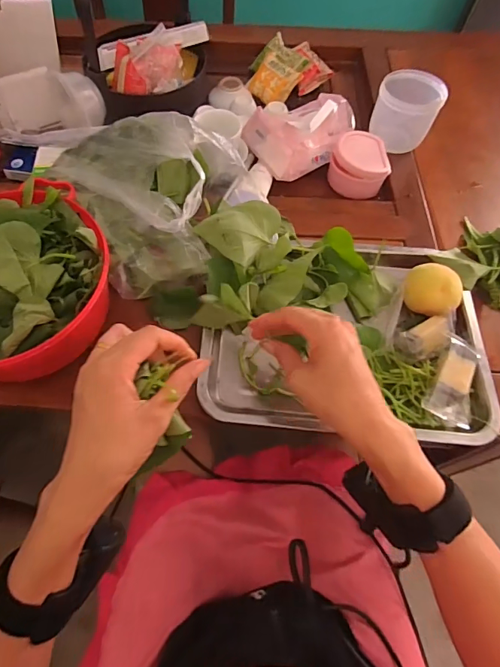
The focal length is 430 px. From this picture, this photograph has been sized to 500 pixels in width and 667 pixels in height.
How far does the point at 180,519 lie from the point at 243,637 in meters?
0.156

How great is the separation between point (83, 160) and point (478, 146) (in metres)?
0.625

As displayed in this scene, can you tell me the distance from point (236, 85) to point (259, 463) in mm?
641

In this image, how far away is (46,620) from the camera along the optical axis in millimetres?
308

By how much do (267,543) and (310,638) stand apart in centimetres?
15.3

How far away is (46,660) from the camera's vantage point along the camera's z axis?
0.322 metres

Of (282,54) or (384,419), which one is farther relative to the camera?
(282,54)

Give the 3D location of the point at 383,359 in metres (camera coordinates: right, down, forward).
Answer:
(0.148, 0.025, 0.503)

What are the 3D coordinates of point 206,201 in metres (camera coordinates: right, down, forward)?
(-0.061, -0.183, 0.572)

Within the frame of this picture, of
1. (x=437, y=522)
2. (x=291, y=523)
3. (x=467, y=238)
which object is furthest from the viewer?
(x=291, y=523)

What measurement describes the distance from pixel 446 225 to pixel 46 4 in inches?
28.42

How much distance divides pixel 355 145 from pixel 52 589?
62.1 centimetres

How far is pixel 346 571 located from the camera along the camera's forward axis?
585 millimetres

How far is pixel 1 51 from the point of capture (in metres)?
0.663

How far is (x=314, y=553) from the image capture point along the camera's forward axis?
612 millimetres

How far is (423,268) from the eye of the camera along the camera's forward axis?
51.3cm

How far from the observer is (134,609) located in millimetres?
529

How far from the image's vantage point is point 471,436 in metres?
0.457

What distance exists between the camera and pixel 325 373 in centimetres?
35.5

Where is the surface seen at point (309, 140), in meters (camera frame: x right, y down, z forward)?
(0.092, -0.303, 0.658)

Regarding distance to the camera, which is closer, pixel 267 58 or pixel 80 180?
pixel 80 180

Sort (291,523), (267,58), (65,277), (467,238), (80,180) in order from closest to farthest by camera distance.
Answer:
(65,277) → (80,180) → (467,238) → (291,523) → (267,58)

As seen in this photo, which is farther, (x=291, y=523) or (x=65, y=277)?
(x=291, y=523)
